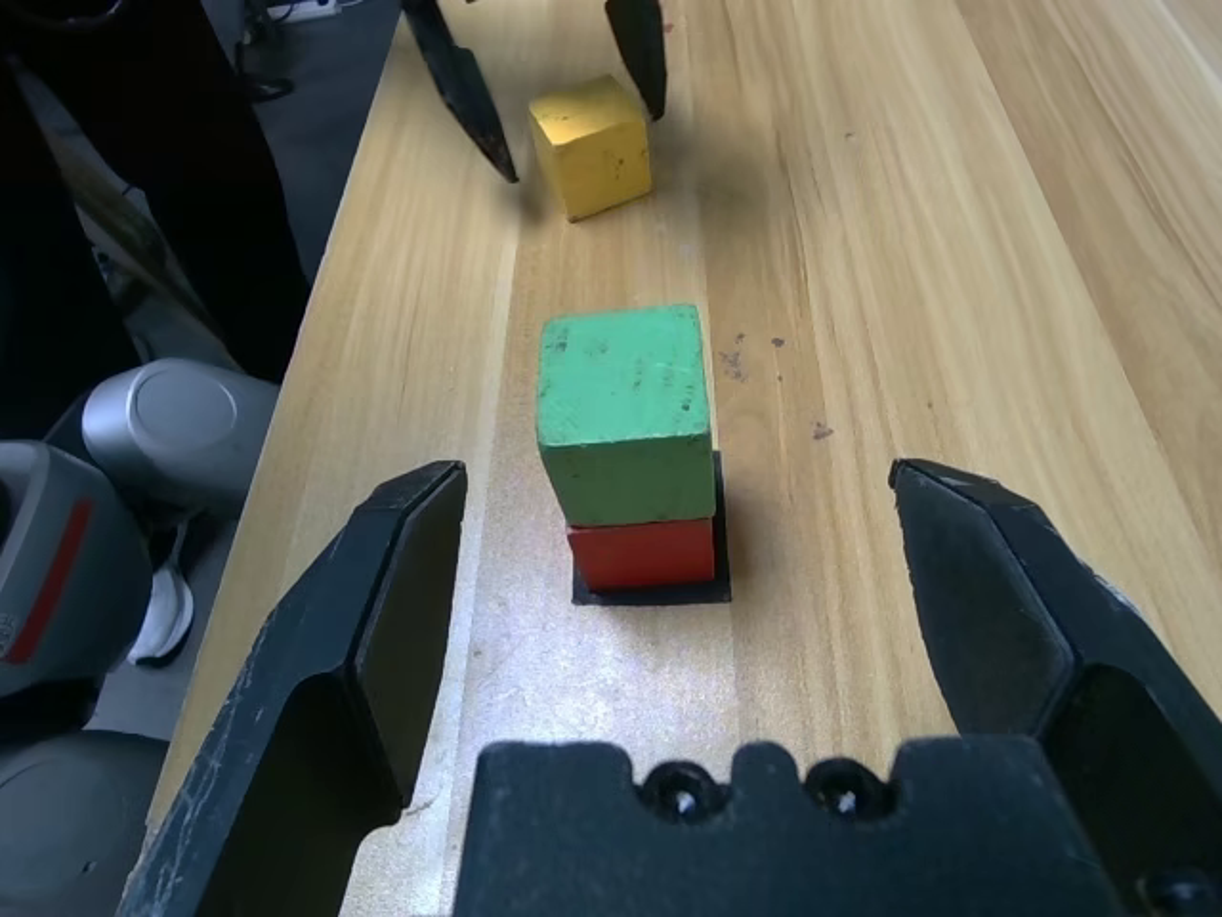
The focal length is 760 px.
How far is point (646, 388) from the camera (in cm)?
17.9
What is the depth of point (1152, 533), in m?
0.216
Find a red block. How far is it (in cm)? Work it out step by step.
Position in the image: (646, 551)
Endpoints: (575, 560), (714, 550)
Apparent span = sqrt((714 - 575)**2 + (560 - 550)**2) = 139 px
Real span ~ 3.9 cm
Distance from the camera = focal length * real span / apparent span = 760 * 3.9 / 139 = 21.3 cm
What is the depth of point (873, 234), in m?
0.302
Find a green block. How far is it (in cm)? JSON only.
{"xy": [623, 409], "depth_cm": 17.7}
